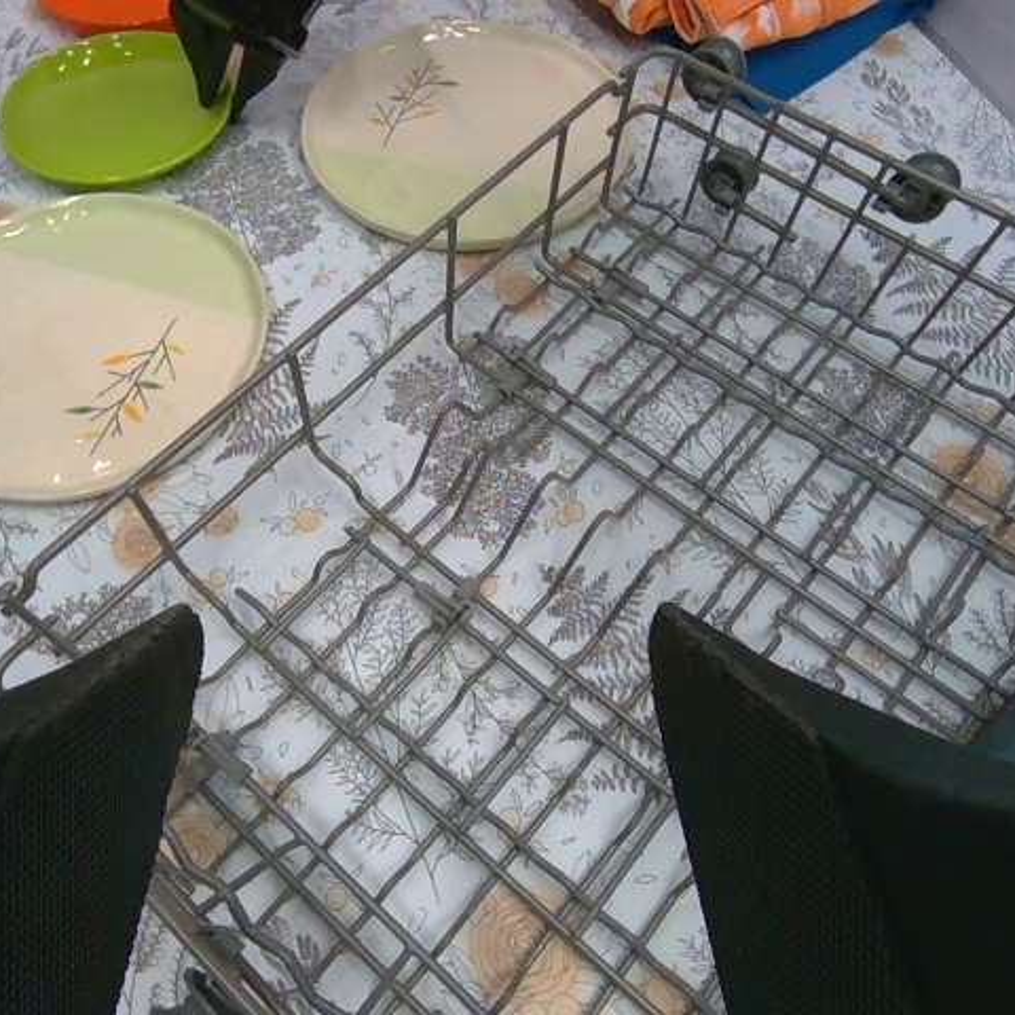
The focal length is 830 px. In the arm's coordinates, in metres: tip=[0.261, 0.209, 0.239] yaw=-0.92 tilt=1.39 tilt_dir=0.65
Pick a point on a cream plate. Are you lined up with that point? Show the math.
Cream plate: at (64, 343)
Spot straight below the gripper: (430, 825)
Gap right in the picture ~ -0.202 m
Gap up in the picture ~ 0.250 m
Picture right, in the arm's axes = (cos(yaw), sin(yaw)) = (cos(-0.92), sin(-0.92)) = (0.606, -0.796)
Picture up, in the arm's axes = (-sin(yaw), cos(yaw)) = (0.796, 0.606)
Move = gap right * picture right + gap up * picture up = -0.202 * (0.606, -0.796) + 0.250 * (0.796, 0.606) = (0.077, 0.312) m
New position = tip + move = (0.261, 0.209) + (0.077, 0.312) = (0.338, 0.521) m
Distance to move = sqrt(0.077**2 + 0.312**2) = 0.321 m
Lined up (within 0.02 m)? 0.321 >= 0.02, so no
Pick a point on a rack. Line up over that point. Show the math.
Rack: at (783, 413)
Spot straight below the gripper: (430, 825)
Gap right in the picture ~ 0.181 m
Gap up in the picture ~ 0.200 m
Picture right, in the arm's axes = (cos(yaw), sin(yaw)) = (cos(-0.92), sin(-0.92)) = (0.606, -0.796)
Picture up, in the arm's axes = (-sin(yaw), cos(yaw)) = (0.796, 0.606)
Move = gap right * picture right + gap up * picture up = 0.181 * (0.606, -0.796) + 0.200 * (0.796, 0.606) = (0.269, -0.023) m
New position = tip + move = (0.261, 0.209) + (0.269, -0.023) = (0.530, 0.186) m
Distance to move = sqrt(0.269**2 + (-0.023)**2) = 0.270 m
Lined up already (within 0.02 m)? 0.270 >= 0.02, so no
